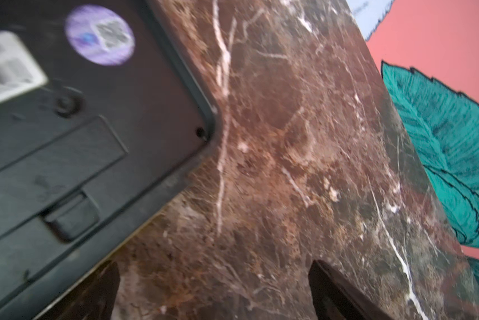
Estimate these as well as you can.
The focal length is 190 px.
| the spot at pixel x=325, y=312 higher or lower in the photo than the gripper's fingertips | lower |
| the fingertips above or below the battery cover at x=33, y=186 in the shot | below |
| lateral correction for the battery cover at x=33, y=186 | left |
